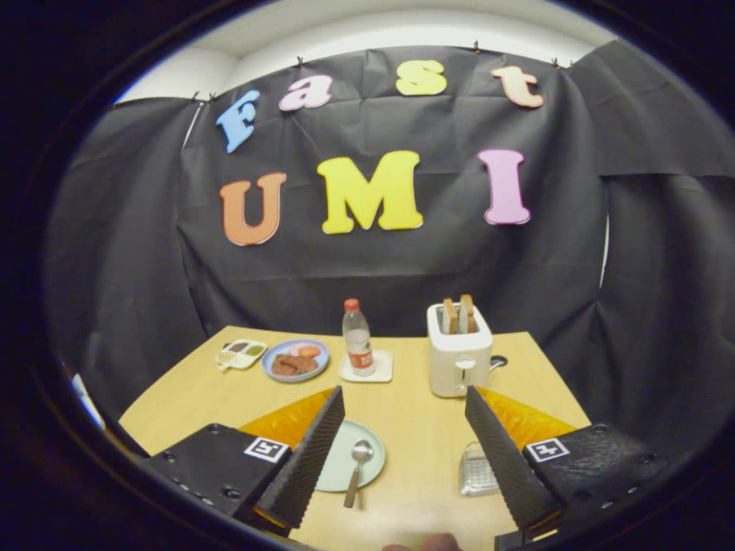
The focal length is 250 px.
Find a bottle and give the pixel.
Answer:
[358, 337]

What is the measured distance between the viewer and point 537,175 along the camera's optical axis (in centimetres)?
65.2

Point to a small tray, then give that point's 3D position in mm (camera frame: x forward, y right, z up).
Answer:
(241, 354), at (676, -412, -275)

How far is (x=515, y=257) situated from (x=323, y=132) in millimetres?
883

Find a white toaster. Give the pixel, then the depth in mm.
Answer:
[459, 361], 415 mm

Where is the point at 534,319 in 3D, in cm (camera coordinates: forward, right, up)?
(77.3, 62.2, -19.2)

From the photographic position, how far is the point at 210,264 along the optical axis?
95.1 cm

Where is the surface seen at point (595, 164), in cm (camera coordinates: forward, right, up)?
(53.7, 83.9, 51.5)

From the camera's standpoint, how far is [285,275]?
91.4 centimetres

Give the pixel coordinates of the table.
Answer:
(418, 430)

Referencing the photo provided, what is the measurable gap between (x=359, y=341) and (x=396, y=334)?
371 millimetres

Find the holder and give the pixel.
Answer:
(478, 470)

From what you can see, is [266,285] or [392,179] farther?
[266,285]

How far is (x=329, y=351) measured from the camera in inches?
28.34

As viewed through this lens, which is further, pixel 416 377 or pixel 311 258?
pixel 311 258

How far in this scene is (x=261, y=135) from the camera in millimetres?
817

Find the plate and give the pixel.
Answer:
(368, 470)

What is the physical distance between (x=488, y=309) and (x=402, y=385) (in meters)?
0.483

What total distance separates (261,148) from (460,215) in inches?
33.45

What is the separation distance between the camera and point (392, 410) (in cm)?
44.7

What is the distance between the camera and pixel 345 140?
77.6cm

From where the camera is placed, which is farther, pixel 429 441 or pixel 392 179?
pixel 392 179

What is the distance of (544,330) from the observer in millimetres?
768
